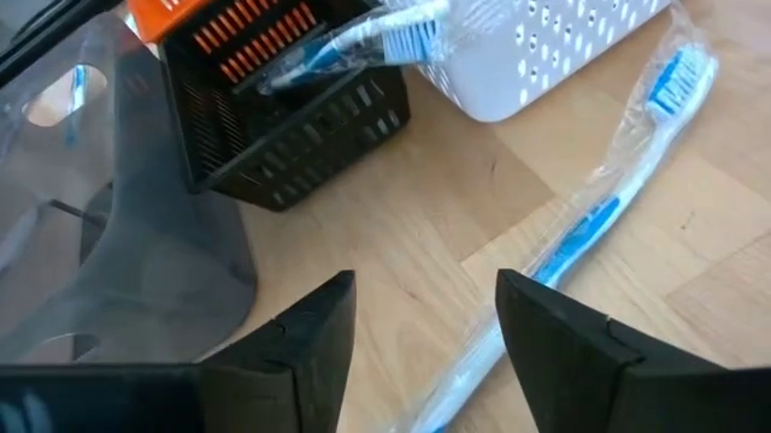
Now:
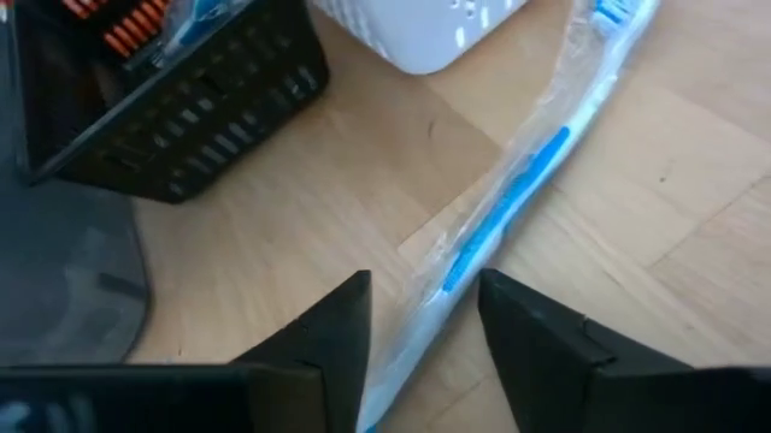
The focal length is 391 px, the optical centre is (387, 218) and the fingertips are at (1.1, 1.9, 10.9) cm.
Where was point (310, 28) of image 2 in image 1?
[401, 82]
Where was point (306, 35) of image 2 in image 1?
[398, 88]
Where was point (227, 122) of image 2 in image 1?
[329, 150]
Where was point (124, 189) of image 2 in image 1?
[248, 199]
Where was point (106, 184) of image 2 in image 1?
[238, 195]
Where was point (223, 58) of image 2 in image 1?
[337, 105]
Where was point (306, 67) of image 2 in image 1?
[394, 111]
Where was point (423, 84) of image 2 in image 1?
[489, 129]
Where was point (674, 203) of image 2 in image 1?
[691, 249]
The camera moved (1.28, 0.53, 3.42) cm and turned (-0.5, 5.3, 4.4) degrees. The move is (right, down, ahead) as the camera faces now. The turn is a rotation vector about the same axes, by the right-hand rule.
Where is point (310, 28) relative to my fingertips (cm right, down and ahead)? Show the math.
Match in image 1: (401, 82)
Lens distortion: small
Without the rotation = (401, 82) rotated by (0.5, -5.3, -4.4) degrees = (354, 79)
Disparity in y = 79 − 28 = 51 px
Pixels from centre = 79 − 218 = -139 px
Depth = (focal length × move down − pixels from centre × move ahead) ÷ disparity = (391 × 0.53 − (-139) × 3.42) ÷ 51 = (207.23 − (-475.38)) ÷ 51 = 682.61 ÷ 51 = 13.4 cm
Right of the camera = (x − centre x) × depth ÷ focal length = (310 − 387) × 13.4 ÷ 391 = -2.6 cm
Down from the camera = (y − centre y) × depth ÷ focal length = (28 − 218) × 13.4 ÷ 391 = -6.5 cm
Offset = (right, down, depth) − fingertips = (-2.6, -6.5, 13.4) − (1.1, 1.9, 10.9) = (-3.7, -8.4, 2.5) cm
Between the fingers? no
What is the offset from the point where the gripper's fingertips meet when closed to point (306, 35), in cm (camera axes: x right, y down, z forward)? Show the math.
Match in image 1: (398, 88)
Lens distortion: small
Without the rotation = (398, 88) rotated by (0.5, -5.3, -4.4) degrees = (352, 85)
Disparity in y = 85 − 35 = 50 px
Pixels from centre = 85 − 218 = -133 px
Depth = (focal length × move down − pixels from centre × move ahead) ÷ disparity = (391 × 0.53 − (-133) × 3.42) ÷ 50 = (207.23 − (-454.86)) ÷ 50 = 662.09 ÷ 50 = 13.2 cm
Right of the camera = (x − centre x) × depth ÷ focal length = (306 − 387) × 13.2 ÷ 391 = -2.7 cm
Down from the camera = (y − centre y) × depth ÷ focal length = (35 − 218) × 13.2 ÷ 391 = -6.2 cm
Offset = (right, down, depth) − fingertips = (-2.7, -6.2, 13.2) − (1.1, 1.9, 10.9) = (-3.8, -8.1, 2.3) cm
Between the fingers? no
